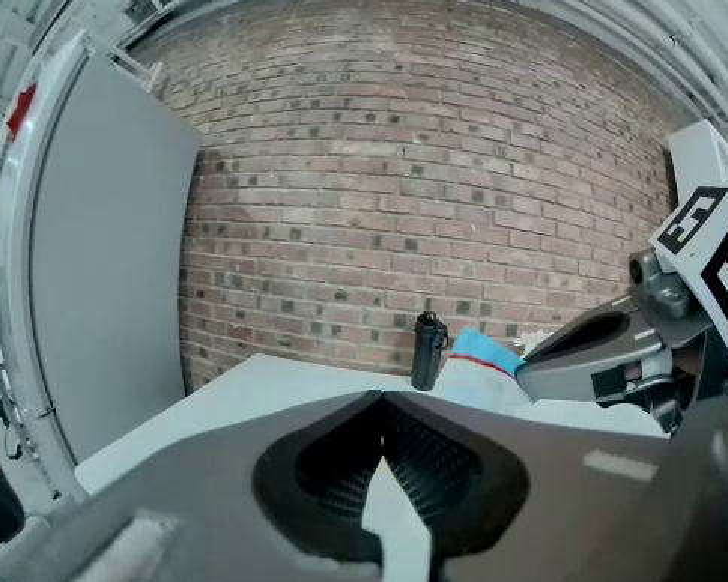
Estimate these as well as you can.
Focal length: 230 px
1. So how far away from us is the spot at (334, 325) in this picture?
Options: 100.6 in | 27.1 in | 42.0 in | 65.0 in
27.1 in
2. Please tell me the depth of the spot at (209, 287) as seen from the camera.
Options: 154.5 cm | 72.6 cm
72.6 cm
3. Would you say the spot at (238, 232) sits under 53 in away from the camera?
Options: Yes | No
Yes
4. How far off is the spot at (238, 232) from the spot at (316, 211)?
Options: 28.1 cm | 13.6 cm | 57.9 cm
28.1 cm
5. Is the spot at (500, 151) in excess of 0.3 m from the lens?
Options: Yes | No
Yes
